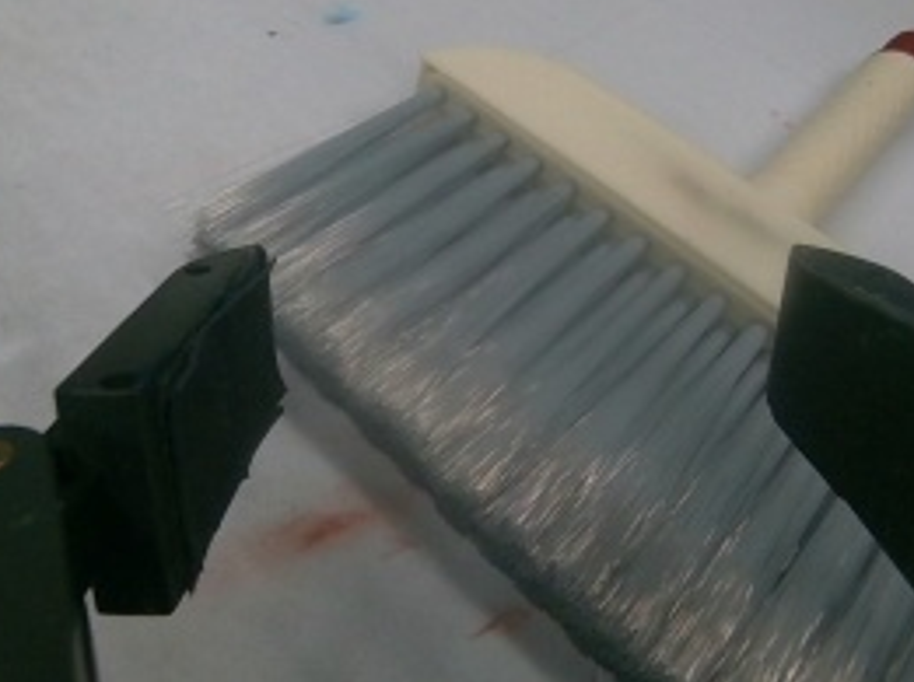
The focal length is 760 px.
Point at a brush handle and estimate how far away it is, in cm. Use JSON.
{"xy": [803, 180], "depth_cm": 19.0}
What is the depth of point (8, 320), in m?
0.133
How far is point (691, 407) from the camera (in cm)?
13.5
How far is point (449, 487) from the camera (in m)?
0.120
